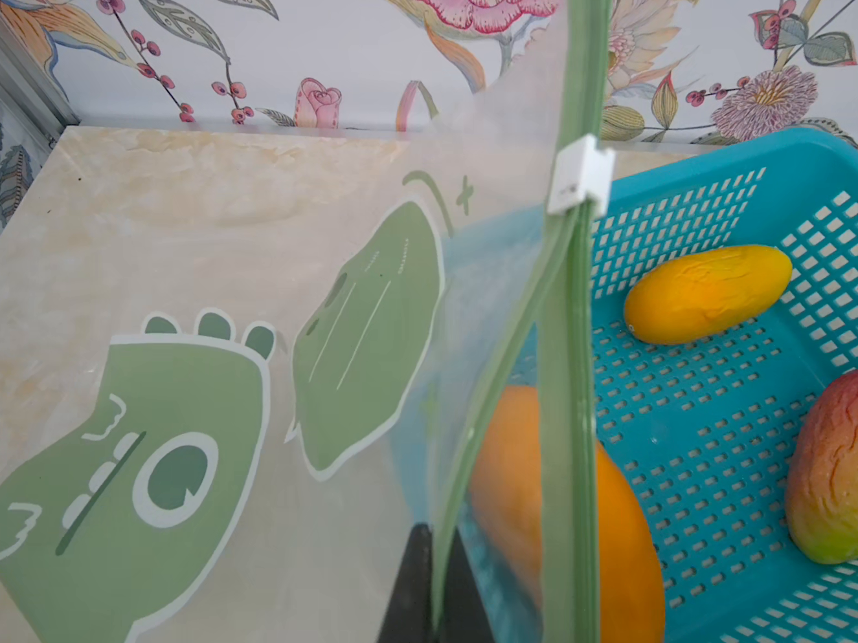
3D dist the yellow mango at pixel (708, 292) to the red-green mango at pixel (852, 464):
11.7 centimeters.
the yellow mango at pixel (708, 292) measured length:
12.0 centimeters.
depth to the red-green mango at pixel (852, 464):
24.6 centimeters.
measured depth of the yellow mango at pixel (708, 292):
29.5 centimeters.
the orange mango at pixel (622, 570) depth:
20.5 centimeters.
